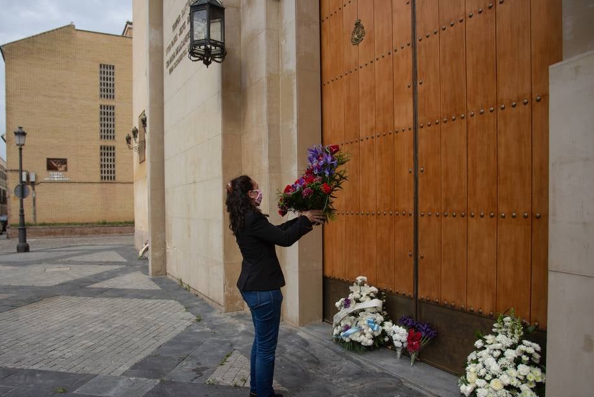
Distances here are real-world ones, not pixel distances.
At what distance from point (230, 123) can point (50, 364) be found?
13.5 ft

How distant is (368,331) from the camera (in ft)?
14.7

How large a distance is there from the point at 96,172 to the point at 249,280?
1195 inches

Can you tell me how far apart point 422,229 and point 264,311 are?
188 cm

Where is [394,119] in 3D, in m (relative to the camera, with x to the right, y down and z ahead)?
(1.00, -0.82, 4.55)

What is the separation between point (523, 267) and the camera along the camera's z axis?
334 cm

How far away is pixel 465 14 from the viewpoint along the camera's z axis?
3.87m

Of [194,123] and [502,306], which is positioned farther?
[194,123]

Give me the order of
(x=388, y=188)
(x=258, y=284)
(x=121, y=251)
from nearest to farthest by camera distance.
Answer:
(x=258, y=284)
(x=388, y=188)
(x=121, y=251)

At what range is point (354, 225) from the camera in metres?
5.13

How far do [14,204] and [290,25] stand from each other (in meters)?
29.7

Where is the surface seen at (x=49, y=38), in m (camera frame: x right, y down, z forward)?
(-17.53, -11.30, 29.01)

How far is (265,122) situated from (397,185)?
2.27 meters

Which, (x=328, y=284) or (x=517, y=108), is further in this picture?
(x=328, y=284)

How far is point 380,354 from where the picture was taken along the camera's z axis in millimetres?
4435

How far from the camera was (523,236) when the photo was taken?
3.35 meters

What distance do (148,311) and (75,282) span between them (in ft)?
13.0

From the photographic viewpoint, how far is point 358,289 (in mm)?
4819

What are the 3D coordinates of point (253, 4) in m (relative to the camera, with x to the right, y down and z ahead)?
(-0.68, -2.89, 6.45)

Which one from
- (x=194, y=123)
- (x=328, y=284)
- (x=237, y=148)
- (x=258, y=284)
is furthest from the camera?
(x=194, y=123)

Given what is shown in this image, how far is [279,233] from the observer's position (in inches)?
124

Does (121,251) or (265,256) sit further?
(121,251)

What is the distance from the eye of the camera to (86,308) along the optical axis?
6906 millimetres
